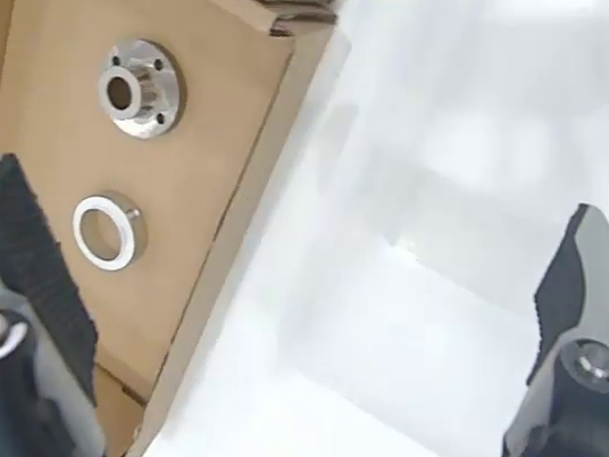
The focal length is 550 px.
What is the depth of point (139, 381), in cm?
38.5
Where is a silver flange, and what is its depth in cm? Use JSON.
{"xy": [141, 96], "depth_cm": 29.1}
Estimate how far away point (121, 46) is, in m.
0.306
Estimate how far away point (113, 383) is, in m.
0.391
